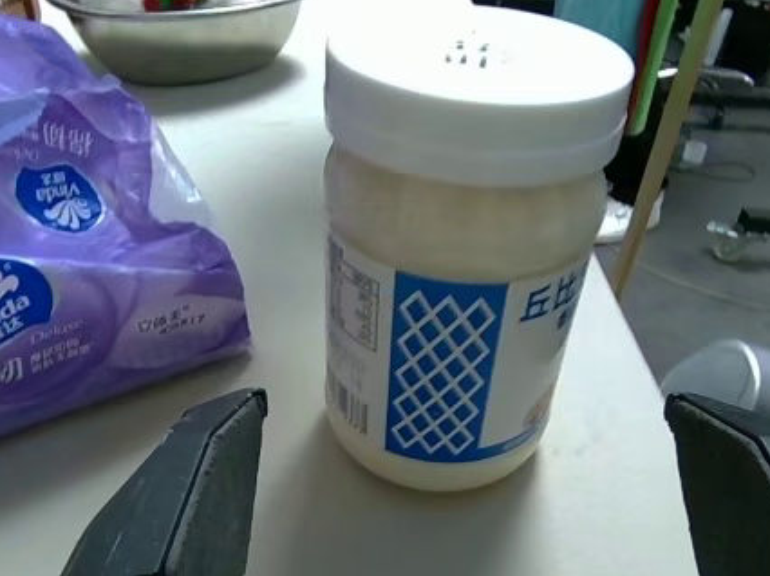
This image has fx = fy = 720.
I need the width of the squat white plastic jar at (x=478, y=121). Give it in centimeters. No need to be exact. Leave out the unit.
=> 5
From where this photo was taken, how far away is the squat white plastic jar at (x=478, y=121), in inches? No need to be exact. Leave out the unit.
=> 5
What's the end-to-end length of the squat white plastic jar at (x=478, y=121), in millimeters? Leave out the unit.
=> 109
